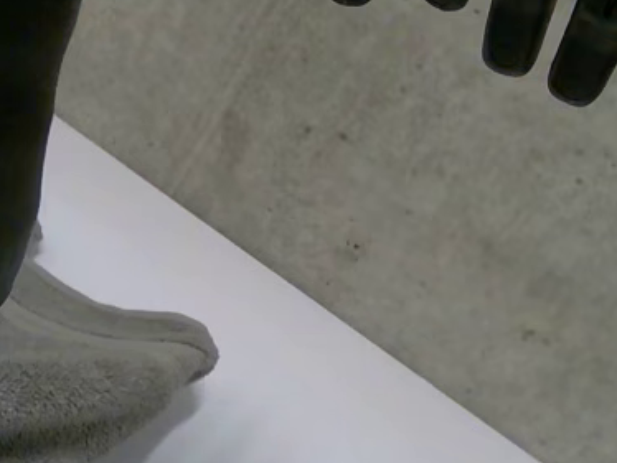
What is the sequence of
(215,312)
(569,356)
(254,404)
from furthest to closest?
(569,356)
(215,312)
(254,404)

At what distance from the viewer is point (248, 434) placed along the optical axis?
436 mm

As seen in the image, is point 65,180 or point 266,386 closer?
point 266,386

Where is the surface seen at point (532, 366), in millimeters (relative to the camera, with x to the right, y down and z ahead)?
(235, 142, 675)

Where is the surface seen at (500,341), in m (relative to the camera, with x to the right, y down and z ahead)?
(0.203, 0.117, 0.680)

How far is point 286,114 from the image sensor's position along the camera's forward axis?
0.704 m

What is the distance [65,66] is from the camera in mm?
764

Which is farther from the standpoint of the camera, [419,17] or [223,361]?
[419,17]

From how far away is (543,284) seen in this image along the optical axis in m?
0.660

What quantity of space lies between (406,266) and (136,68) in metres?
0.376

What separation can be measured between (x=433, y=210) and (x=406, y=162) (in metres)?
0.057

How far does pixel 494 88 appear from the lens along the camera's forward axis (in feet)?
2.112

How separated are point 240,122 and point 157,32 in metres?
0.139

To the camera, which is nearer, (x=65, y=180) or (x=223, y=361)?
(x=223, y=361)

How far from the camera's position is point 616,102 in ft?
2.025

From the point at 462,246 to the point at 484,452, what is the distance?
0.206 m

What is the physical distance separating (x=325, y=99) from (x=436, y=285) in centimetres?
23.0

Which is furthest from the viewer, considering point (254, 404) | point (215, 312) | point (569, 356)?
point (569, 356)

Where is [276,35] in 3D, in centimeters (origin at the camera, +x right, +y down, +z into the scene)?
(-3.4, -20.8, 69.4)

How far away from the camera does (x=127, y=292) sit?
1.664 feet

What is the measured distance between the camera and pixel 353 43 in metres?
0.673

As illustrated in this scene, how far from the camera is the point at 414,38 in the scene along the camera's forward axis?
657 mm

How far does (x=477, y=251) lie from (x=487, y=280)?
3.3 cm
